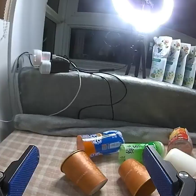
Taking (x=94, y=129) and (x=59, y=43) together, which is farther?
(x=59, y=43)

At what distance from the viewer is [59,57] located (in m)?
0.464

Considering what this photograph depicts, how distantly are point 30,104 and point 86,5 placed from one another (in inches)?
39.37

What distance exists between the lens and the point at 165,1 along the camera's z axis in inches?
16.69

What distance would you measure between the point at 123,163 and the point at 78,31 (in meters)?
1.122

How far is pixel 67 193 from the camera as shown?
22.6cm

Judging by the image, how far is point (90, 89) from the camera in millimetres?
441

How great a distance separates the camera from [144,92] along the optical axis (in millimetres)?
441

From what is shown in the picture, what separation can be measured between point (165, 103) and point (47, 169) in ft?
1.398

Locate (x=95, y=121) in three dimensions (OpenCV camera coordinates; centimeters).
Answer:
(-1.0, 7.7, 45.4)

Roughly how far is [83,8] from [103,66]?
0.555 meters

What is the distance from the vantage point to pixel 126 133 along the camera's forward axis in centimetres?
42.5

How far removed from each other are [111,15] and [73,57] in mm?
502

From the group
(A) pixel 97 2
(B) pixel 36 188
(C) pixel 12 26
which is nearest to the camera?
(B) pixel 36 188

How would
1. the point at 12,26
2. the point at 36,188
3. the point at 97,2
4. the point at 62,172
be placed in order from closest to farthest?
the point at 36,188
the point at 62,172
the point at 12,26
the point at 97,2

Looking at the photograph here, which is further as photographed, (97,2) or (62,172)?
(97,2)

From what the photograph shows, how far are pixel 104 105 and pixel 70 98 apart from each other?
0.116 m

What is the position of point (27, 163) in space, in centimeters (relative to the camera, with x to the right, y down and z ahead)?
(-4.9, 4.6, 8.0)

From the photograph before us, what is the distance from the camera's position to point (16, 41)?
43.8cm

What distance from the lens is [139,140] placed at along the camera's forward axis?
16.76 inches

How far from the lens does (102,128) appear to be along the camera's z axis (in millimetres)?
437

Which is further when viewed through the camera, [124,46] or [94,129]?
[124,46]

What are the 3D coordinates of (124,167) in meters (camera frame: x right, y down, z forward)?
(0.060, 0.151, 0.270)
